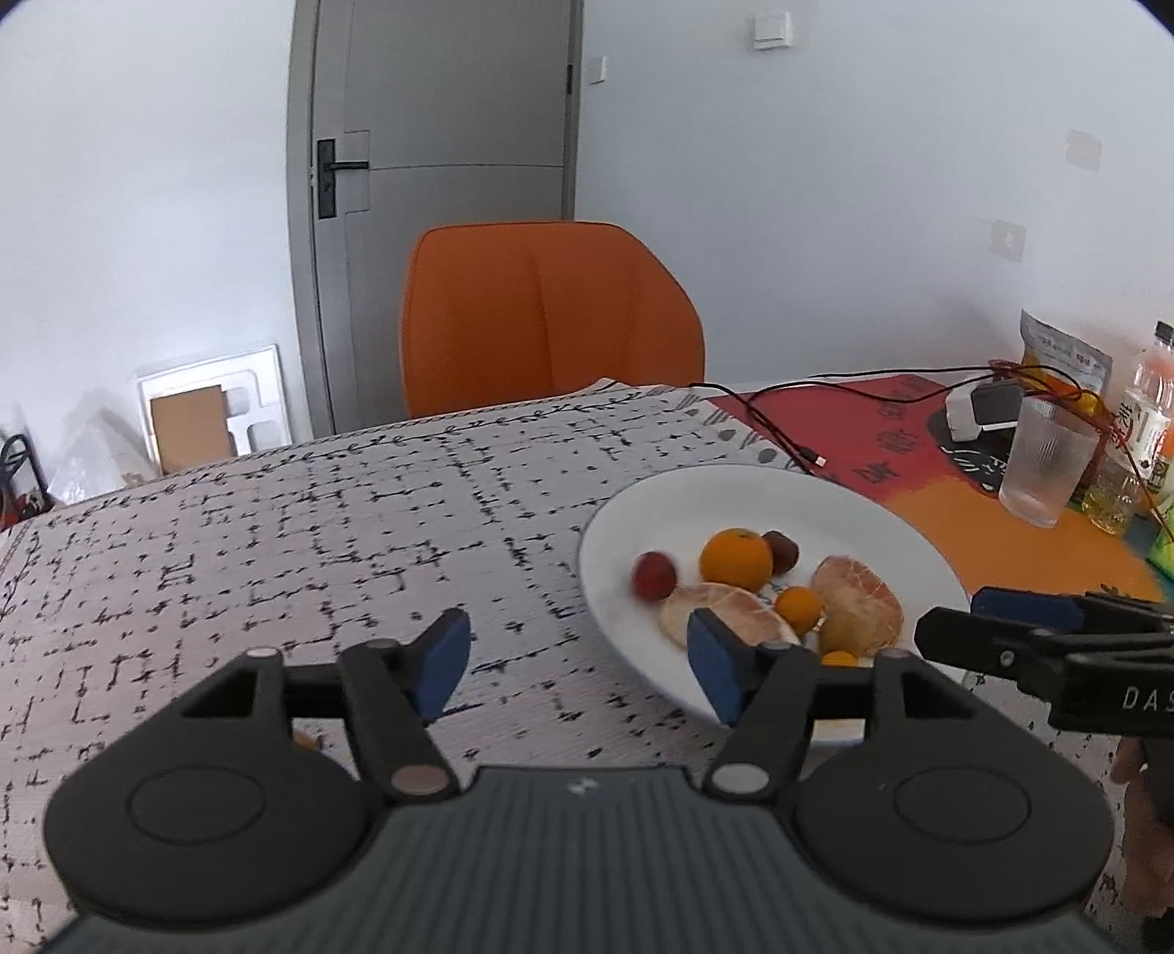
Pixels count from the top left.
Can you estimate how wide the blurred red fruit actually is? I need it in centimetres. -> 2.3
distance from camera to the blurred red fruit? I need it in centimetres. -> 26.2
Which sits in front relative to the camera, the white plate or the orange chair? -> white plate
